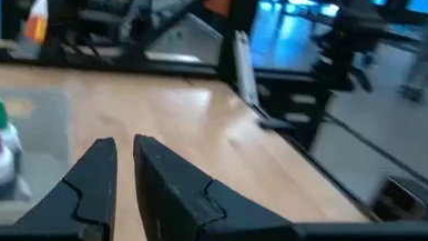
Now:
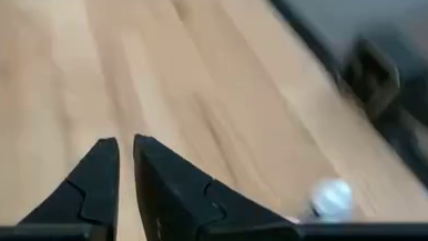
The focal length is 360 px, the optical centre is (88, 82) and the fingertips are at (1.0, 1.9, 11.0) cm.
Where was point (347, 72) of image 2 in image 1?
[376, 205]
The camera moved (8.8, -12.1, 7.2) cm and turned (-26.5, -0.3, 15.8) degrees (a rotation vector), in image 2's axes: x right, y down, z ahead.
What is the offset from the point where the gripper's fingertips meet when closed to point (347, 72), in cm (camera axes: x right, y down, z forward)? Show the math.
Same point in image 1: (376, 205)
Lens distortion: small
Corrected for the turn = (376, 205) rotated by (26.5, 0.3, -15.8) degrees = (379, -48)
Shift in y = -48 − 72 = -120 px
Pixels from centre = -48 − 82 = -130 px
Depth = (focal length × move down − pixels from centre × move ahead) / shift = (360 × (-12.1) − (-130) × 7.2) / (-120) = (-4356 − (-936)) / (-120) = -3420 / (-120) = 28.5 cm
Right of the camera ≈ 20.8 cm
Down from the camera ≈ -0.8 cm
Offset = (right, down, depth) − fingertips = (20.8, -0.8, 28.5) − (1.0, 1.9, 11.0) = (19.8, -2.7, 17.5) cm
Between the fingers? no
